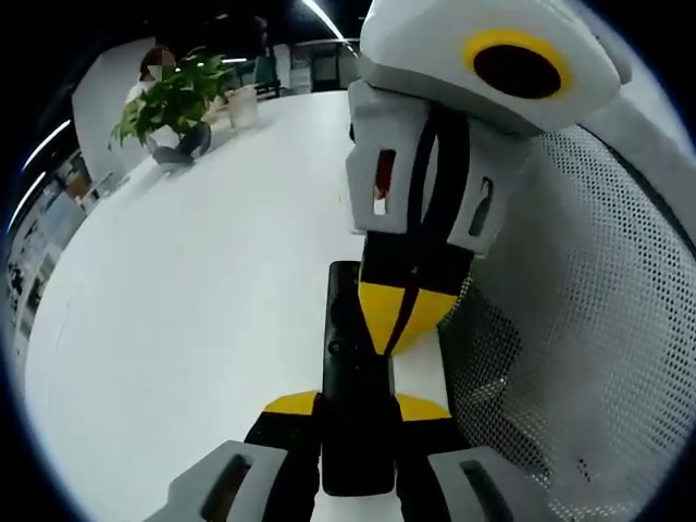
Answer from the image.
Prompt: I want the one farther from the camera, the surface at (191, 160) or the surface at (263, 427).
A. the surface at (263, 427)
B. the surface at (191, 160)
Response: B

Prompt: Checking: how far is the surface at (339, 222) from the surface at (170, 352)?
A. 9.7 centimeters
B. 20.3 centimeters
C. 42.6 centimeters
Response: B

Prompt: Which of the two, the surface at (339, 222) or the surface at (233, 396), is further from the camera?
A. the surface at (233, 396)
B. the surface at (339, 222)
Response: B

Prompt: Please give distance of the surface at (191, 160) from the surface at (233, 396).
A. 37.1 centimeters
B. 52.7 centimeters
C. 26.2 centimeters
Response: B

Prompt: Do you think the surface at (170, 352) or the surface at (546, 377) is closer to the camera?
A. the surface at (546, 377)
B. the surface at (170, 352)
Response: A

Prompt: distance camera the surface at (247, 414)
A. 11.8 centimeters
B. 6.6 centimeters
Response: A

